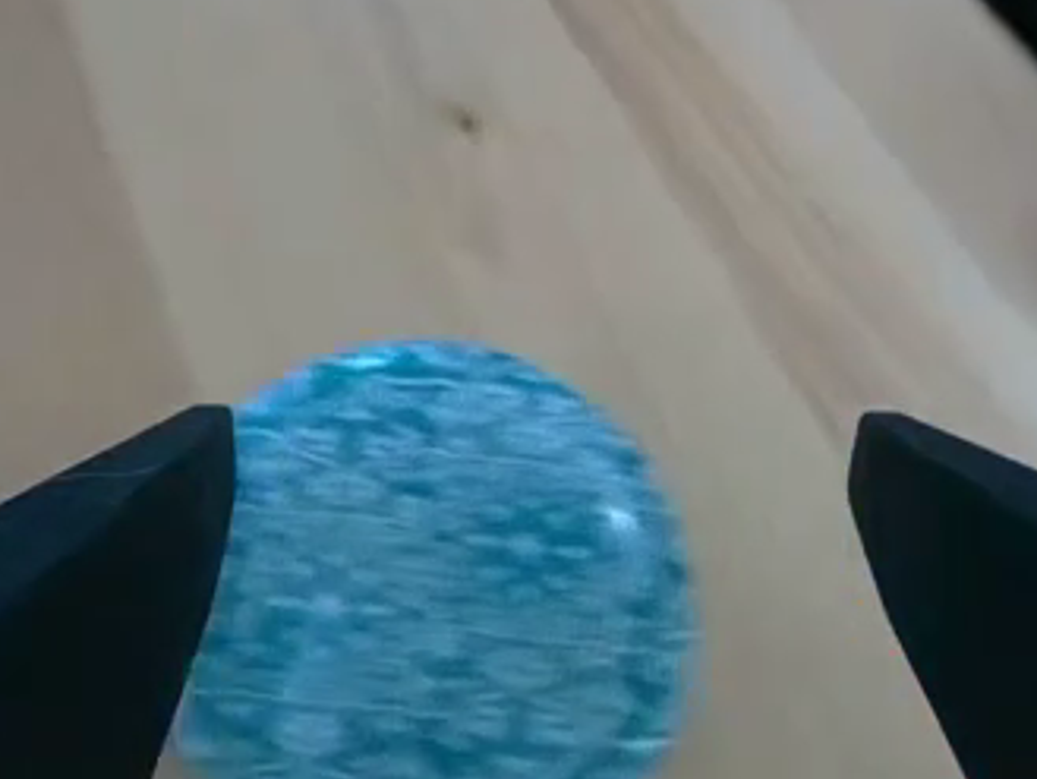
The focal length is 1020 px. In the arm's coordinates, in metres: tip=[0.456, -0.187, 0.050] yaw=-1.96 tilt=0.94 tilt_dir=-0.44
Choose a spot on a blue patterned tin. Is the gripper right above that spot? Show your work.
Blue patterned tin: pixel (436, 585)
Going straight down, the gripper lands at: (526, 489)
Offset right in the picture ≈ -0.011 m
Offset up in the picture ≈ -0.011 m
Picture right, in the arm's axes = (cos(yaw), sin(yaw)) = (cos(-1.96), sin(-1.96)) = (-0.379, -0.925)
Picture up, in the arm's axes = (-sin(yaw), cos(yaw)) = (0.925, -0.379)
Move = offset right × picture right + offset up × picture up = -0.011 × (-0.379, -0.925) + (-0.011) × (0.925, -0.379) = (-0.006, 0.014) m
New position = tip + move = (0.456, -0.187) + (-0.006, 0.014) = (0.450, -0.173) m
Distance to move = √((-0.006)² + 0.014²) = 0.015 m
Lined up (within 0.02 m)? 0.015 < 0.02, so yes
